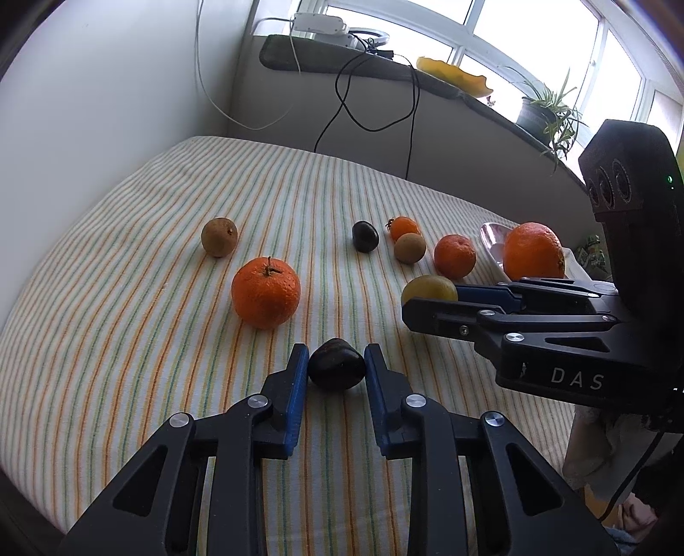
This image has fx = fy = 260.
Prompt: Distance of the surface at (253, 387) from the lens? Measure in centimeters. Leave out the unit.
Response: 10.9

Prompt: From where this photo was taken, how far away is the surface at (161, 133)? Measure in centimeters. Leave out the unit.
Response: 24.4

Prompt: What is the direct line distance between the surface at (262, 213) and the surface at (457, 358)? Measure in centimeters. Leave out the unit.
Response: 18.2

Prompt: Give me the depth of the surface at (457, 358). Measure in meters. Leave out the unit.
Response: 0.152

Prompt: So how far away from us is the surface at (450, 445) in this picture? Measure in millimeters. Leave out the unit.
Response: 55

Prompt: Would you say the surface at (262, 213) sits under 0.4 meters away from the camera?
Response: Yes

